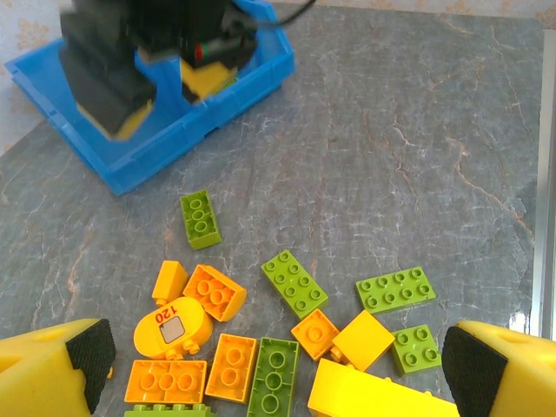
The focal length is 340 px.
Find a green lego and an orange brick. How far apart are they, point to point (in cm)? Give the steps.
Green lego: pixel (298, 288), depth ≈ 31.2 cm
Orange brick: pixel (230, 377), depth ≈ 27.5 cm
Gap in the image plane ≈ 8.6 cm
Depth gap = 31.2 - 27.5 = 3.7 cm
Distance = √(gap in the image plane² + depth gap²) = √(8.6² + 3.7²) = 9.4 cm
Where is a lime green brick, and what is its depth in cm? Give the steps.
Position in the image: (404, 288)
Edges: (361, 299), (428, 282)
Span in the image = √((428 - 361)² + (299 - 282)²) = 69 px
Real span ≈ 6.3 cm
Depth = focal length · real span / span in the image = 340 · 6.3 / 69 = 31.0 cm
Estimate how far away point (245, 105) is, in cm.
47.1
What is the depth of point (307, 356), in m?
0.294
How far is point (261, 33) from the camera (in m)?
0.487
